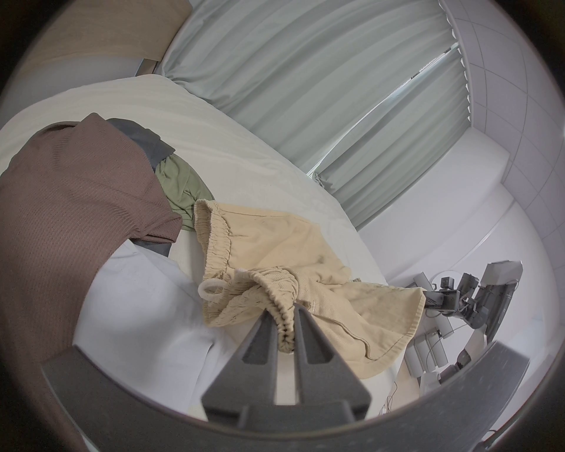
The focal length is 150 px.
(1) Does the surface at column 340, row 189 lie farther from the camera than the surface at column 254, row 159?
Solution: Yep
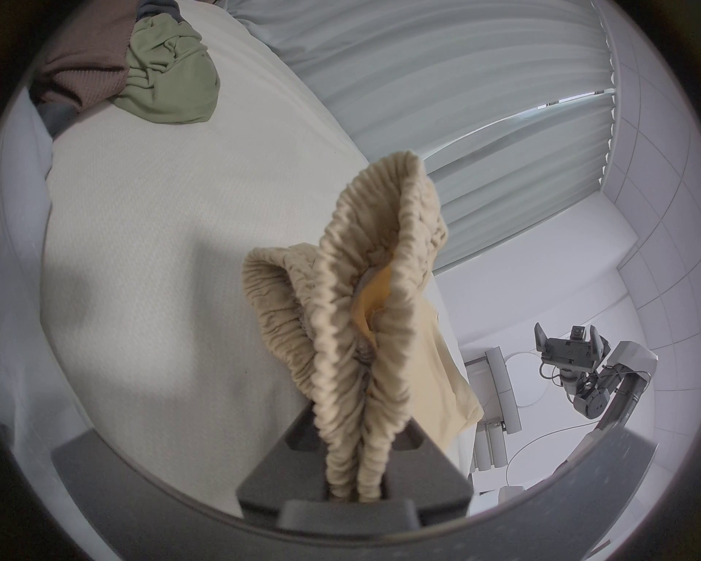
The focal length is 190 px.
(2) Does the surface at column 246, row 198 lie farther from the camera than the surface at column 195, row 180?
Solution: Yep
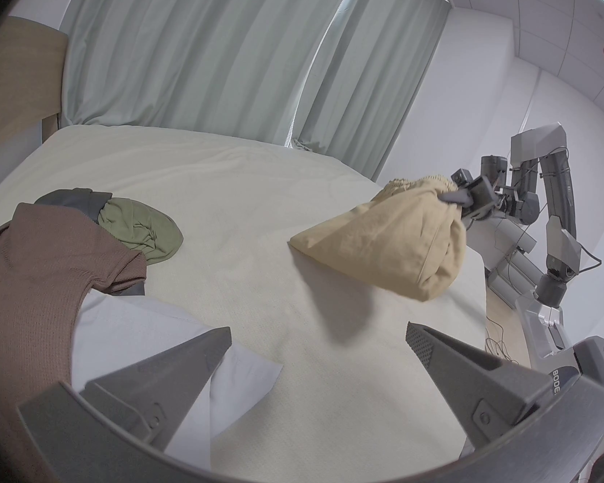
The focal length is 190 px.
(3) Does the surface at column 191, row 137 lie farther from the camera than the surface at column 271, row 356?
Solution: Yep
